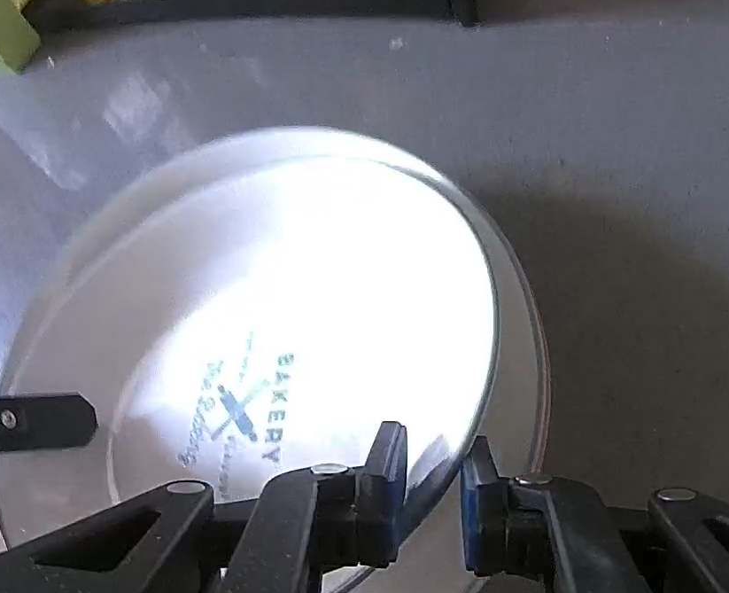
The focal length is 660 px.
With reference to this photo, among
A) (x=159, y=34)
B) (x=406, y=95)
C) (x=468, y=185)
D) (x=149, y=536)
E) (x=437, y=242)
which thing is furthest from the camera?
(x=159, y=34)

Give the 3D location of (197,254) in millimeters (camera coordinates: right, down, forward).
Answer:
(-56, -14, 214)

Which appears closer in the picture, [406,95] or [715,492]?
[715,492]

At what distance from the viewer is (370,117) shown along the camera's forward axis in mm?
298

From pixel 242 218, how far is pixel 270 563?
0.153 metres

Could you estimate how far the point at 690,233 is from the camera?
227mm

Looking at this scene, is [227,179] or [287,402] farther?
[227,179]

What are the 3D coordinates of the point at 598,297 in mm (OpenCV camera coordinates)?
(84, 0, 228)

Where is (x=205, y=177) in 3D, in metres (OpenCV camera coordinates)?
(-0.054, -0.040, 0.215)

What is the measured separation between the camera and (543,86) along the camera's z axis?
278 mm

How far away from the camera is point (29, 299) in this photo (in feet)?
1.035

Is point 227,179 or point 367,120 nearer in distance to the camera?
point 227,179

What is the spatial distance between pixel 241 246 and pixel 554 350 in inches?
4.45

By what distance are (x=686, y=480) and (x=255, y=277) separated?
0.155 metres

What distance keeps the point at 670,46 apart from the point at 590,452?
0.194 meters

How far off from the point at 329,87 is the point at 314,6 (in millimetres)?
60

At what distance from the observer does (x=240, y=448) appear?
0.184 meters

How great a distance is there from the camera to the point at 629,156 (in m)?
0.249

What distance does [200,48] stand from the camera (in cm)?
36.5

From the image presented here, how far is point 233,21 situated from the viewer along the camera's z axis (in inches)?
14.46

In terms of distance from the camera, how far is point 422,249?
16.9 centimetres

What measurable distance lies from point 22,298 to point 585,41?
31.3 cm

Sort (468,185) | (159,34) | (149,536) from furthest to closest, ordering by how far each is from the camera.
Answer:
(159,34) > (468,185) > (149,536)
